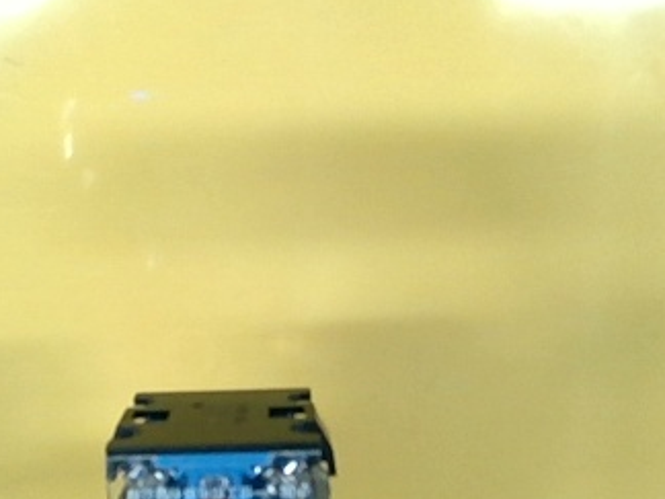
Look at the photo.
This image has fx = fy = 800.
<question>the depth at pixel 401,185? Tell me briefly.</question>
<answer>Maybe 22.5 centimeters.</answer>
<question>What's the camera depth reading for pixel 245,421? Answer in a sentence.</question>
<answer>The camera is 13.9 centimeters from pixel 245,421.</answer>
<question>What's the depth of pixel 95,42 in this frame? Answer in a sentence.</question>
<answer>It's 20.2 centimeters away.</answer>
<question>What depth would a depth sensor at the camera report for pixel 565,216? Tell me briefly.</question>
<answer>23.7 centimeters or so.</answer>
